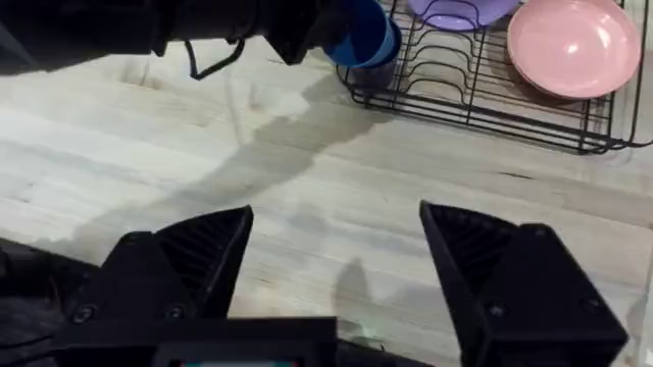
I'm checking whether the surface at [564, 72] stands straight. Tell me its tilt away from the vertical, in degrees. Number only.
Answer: 88
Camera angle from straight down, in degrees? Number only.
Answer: 14
